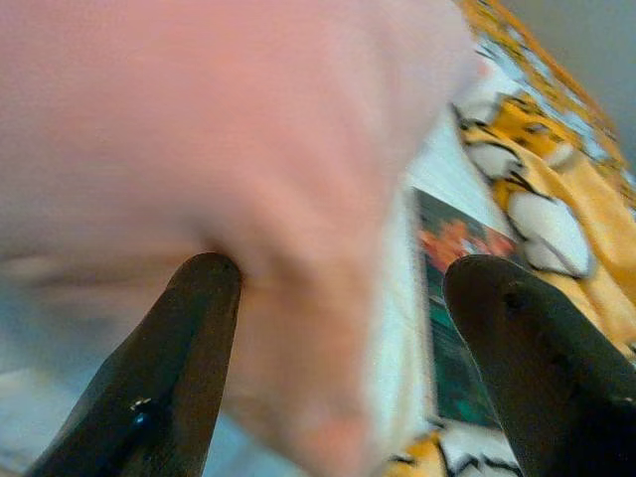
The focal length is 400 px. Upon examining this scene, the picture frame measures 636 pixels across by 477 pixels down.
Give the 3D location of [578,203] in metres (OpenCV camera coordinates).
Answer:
(0.306, -0.037, 0.470)

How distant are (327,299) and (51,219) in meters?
0.069

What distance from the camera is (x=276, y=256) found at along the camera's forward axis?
0.098 metres

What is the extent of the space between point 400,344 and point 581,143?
83.5 centimetres

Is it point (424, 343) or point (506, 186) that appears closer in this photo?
point (424, 343)

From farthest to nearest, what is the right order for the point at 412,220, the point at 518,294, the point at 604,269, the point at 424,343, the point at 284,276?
the point at 604,269
the point at 412,220
the point at 424,343
the point at 284,276
the point at 518,294

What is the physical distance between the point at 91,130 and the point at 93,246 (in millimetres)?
28

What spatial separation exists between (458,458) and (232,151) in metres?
0.239

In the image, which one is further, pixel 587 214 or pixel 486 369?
pixel 587 214

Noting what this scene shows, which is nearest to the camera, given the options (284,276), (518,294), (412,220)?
(518,294)

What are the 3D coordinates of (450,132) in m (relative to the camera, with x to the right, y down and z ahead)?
(0.171, -0.128, 0.511)

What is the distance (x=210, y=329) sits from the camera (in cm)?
7.4

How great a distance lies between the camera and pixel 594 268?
0.421m

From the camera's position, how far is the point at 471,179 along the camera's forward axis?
0.474 meters

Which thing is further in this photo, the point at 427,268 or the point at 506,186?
the point at 506,186

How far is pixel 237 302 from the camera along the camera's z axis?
3.54 inches

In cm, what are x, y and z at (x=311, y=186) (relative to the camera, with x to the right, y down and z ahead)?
(-0.1, -1.3, 10.7)

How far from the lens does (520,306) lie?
0.076 metres

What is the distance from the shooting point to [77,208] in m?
0.093

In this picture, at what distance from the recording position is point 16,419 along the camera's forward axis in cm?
17.8

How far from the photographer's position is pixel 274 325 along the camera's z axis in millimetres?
105

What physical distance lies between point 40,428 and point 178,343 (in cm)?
16.6
